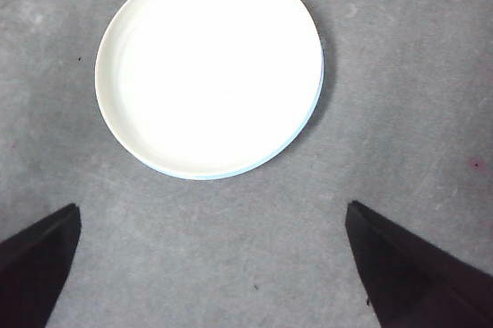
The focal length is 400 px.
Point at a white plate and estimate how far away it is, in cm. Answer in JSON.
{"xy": [208, 67], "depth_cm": 38.4}
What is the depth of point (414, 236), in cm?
9.9
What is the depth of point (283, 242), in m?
0.32
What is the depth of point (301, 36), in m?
0.36
